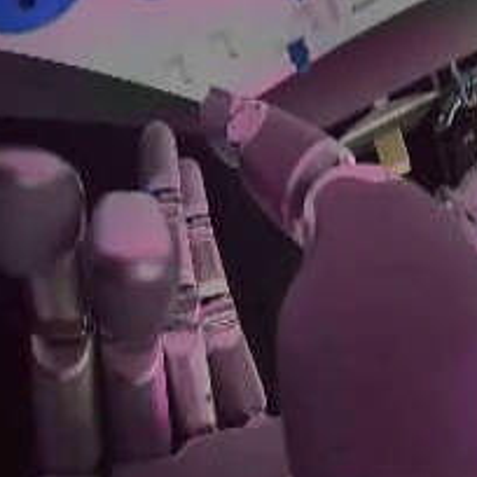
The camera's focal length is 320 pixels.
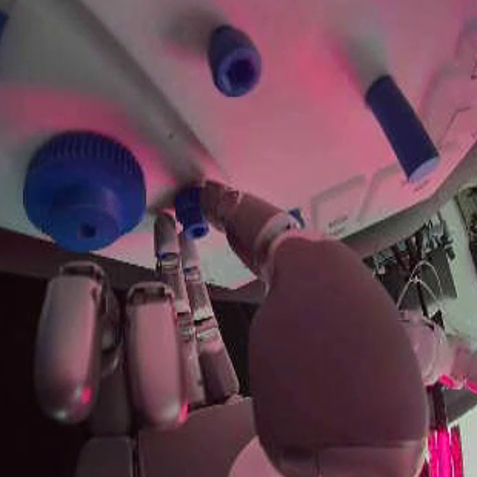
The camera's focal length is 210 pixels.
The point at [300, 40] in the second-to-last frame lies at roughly 28.1 centimeters from the camera.
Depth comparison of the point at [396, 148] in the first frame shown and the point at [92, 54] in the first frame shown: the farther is the point at [396, 148] in the first frame shown.
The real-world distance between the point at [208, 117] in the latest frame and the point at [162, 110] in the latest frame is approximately 2.0 centimeters.
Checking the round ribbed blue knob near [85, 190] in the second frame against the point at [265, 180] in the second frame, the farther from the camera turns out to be the point at [265, 180] in the second frame.
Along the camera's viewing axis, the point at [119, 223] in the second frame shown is 8.8 centimeters out.
